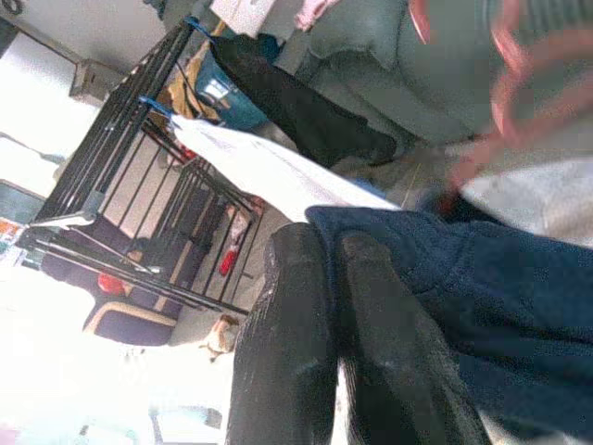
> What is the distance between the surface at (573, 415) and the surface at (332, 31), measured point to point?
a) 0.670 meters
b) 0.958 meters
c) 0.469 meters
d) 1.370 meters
b)
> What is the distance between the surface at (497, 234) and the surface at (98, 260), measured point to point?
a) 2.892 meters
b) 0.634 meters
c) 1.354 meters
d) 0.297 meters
c)
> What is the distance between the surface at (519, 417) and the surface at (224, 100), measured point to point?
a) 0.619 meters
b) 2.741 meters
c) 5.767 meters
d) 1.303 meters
d)
